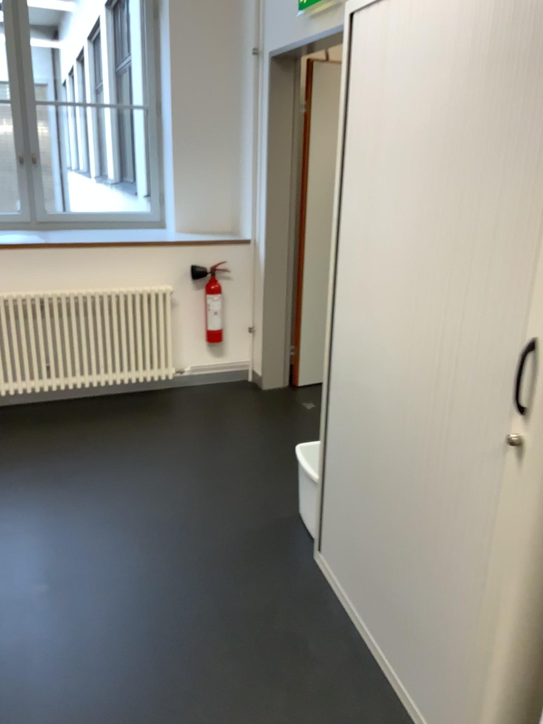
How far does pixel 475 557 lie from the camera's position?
1.33 meters

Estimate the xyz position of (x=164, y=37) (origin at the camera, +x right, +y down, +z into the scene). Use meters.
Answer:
(-0.70, -2.09, 4.00)

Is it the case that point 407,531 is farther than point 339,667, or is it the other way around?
point 339,667

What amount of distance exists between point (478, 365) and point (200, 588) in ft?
4.52

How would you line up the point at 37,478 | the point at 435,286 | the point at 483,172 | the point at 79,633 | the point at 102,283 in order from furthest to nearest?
the point at 102,283 → the point at 37,478 → the point at 79,633 → the point at 435,286 → the point at 483,172

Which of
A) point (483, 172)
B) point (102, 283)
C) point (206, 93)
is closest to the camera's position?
point (483, 172)

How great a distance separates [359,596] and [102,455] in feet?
5.37

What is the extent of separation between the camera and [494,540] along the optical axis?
49.0 inches

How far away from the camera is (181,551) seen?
2354mm

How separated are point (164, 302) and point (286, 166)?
110 cm

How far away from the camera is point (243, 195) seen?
13.0ft

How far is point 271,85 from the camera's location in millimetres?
3533

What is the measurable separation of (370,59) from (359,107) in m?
0.12

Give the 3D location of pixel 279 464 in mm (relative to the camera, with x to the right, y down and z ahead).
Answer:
(49, 554, 3062)

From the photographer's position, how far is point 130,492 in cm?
275

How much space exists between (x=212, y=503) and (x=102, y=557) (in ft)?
1.82

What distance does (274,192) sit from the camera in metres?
3.72

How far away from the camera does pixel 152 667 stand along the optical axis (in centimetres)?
181

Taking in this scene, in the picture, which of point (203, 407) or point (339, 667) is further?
point (203, 407)

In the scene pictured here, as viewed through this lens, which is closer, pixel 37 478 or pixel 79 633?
pixel 79 633

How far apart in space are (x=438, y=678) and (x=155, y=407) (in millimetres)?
2492

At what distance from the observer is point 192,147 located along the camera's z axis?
13.5 ft

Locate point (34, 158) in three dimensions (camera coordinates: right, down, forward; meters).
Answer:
(-1.57, -1.30, 4.02)
